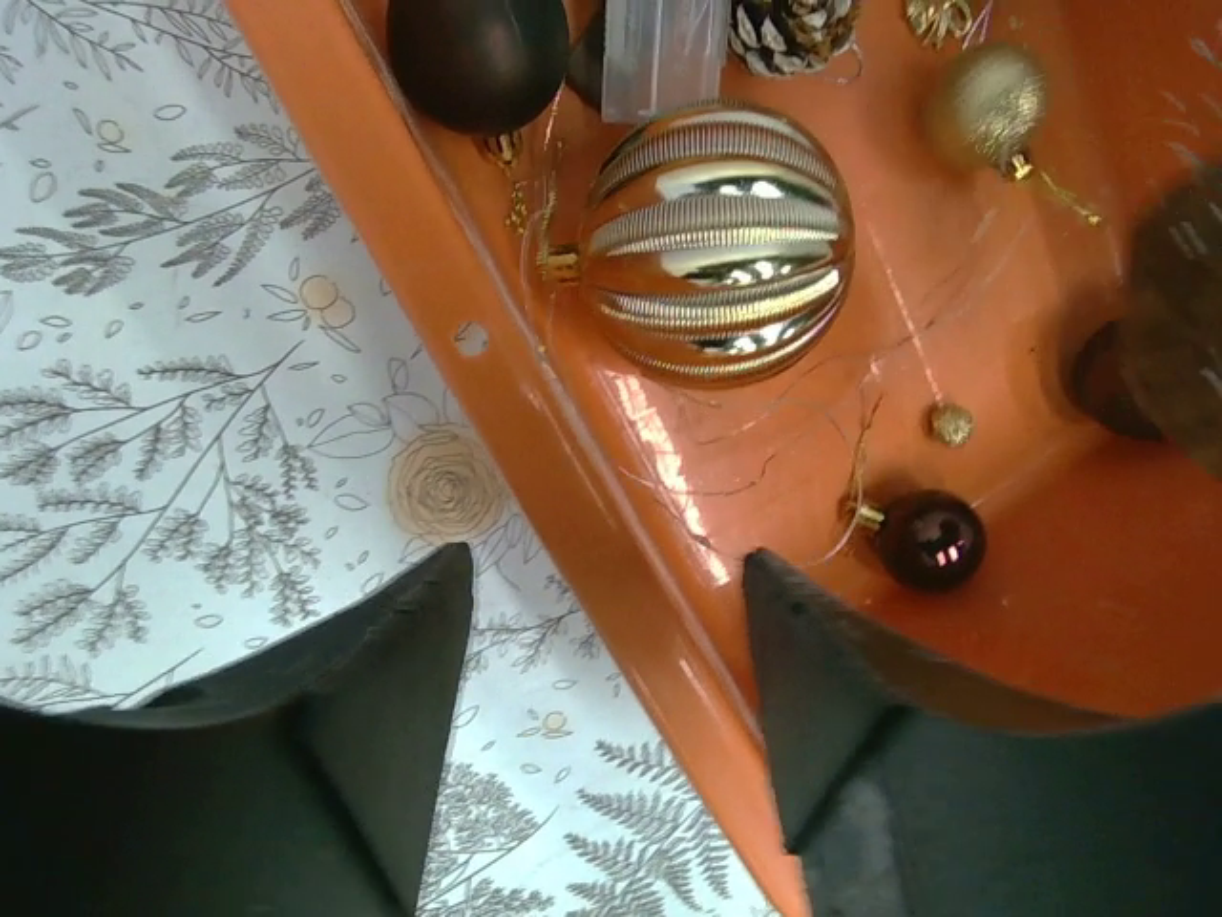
If a scanner read this picture from top to bottom, which of the gold glitter ball at [951, 425] or the gold ribbed ball at [711, 258] would get scanned last?
Options: the gold ribbed ball | the gold glitter ball
Answer:
the gold glitter ball
To tow the gold ribbed ball at [711, 258] over to the gold glitter ball at [951, 425], which way should the robot drag it, right or left?
Options: right | left
Answer:
right
In a pixel editor, which arrow, left or right, would you hold to drag a marker placed on the gold ribbed ball at [711, 258] over to the gold glitter ball at [951, 425]?
Options: left | right
Answer:
right
Counting pixel rows from the top of the image, which of the gold glitter ball at [951, 425] or the frosted pinecone at [778, 37] has the higher row index?
Options: the frosted pinecone | the gold glitter ball
Answer:
the gold glitter ball
If a torch held at the camera lights two identical objects, which ends up lit more strongly, the gold ribbed ball at [711, 258] or the gold glitter ball at [951, 425]?
Options: the gold glitter ball | the gold ribbed ball
Answer:
the gold ribbed ball
If the camera moved only as far as the gold glitter ball at [951, 425] is away, would it still fall short of the gold ribbed ball at [711, 258]?
Options: yes | no
Answer:
no
